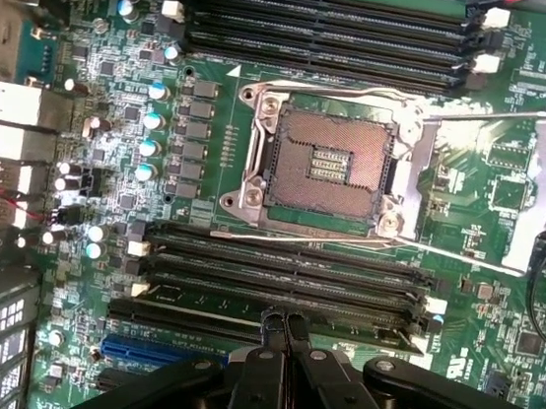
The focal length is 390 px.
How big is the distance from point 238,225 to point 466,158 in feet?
0.394

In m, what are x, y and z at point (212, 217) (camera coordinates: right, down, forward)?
(-0.032, 0.007, 0.203)

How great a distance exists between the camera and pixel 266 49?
0.195 metres

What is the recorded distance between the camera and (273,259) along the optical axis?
20.2 cm

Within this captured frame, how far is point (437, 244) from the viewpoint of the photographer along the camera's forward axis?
0.202m

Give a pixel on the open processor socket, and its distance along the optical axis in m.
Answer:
(329,159), 0.199 m

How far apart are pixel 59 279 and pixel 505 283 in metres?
0.237

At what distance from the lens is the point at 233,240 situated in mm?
199

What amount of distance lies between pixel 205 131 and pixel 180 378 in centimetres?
12.9

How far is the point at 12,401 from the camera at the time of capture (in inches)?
7.92

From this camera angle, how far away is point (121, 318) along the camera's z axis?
198 millimetres

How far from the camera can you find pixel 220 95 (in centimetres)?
19.9

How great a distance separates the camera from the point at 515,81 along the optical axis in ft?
0.641

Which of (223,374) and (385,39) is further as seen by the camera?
(385,39)

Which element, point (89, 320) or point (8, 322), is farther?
point (89, 320)

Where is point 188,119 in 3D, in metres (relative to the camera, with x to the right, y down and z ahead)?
(-0.044, -0.044, 0.199)

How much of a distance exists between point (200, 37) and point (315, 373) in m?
0.165

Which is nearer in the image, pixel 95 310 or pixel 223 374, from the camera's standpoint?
pixel 223 374
